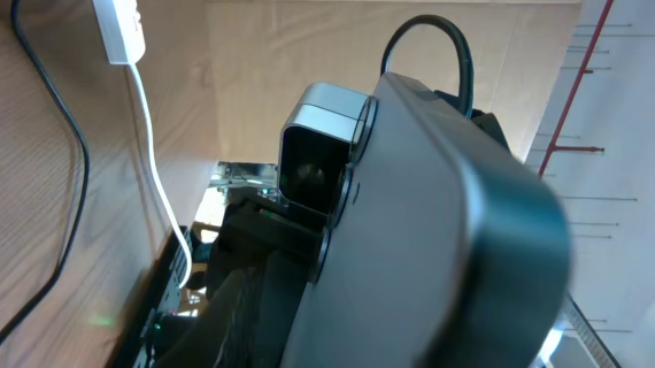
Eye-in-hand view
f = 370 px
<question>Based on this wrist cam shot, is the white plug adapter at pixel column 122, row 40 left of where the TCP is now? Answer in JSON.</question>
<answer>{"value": true}</answer>
